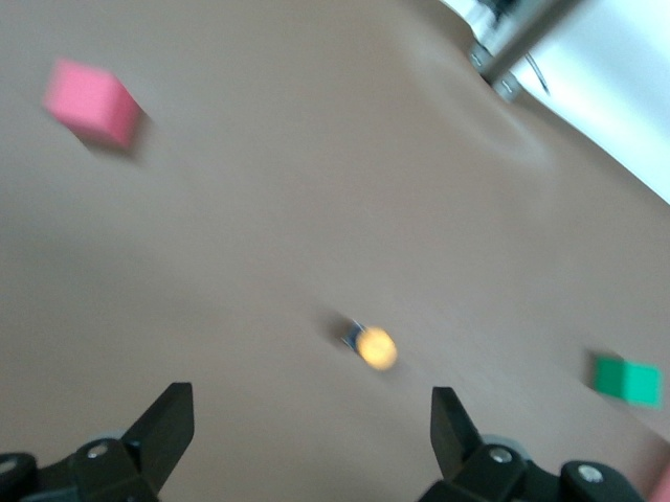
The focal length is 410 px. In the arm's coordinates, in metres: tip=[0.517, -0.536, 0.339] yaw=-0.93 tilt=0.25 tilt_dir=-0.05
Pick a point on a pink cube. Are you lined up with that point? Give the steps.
Pink cube: pixel (87, 98)
Spot straight below the gripper: (286, 335)
Error right in the image ≈ -0.217 m
Error up in the image ≈ 0.266 m
Image right, in the arm's axes = (cos(yaw), sin(yaw)) = (cos(-0.93), sin(-0.93)) = (0.598, -0.802)
Image up, in the arm's axes = (-sin(yaw), cos(yaw)) = (0.802, 0.598)
Move = error right * image right + error up * image up = -0.217 * (0.598, -0.802) + 0.266 * (0.802, 0.598) = (0.084, 0.333) m
New position = tip + move = (0.517, -0.536) + (0.084, 0.333) = (0.601, -0.203) m
Length of the move = sqrt(0.084^2 + 0.333^2) = 0.343 m
Lined up (within 0.02 m)? 0.343 >= 0.02, so no
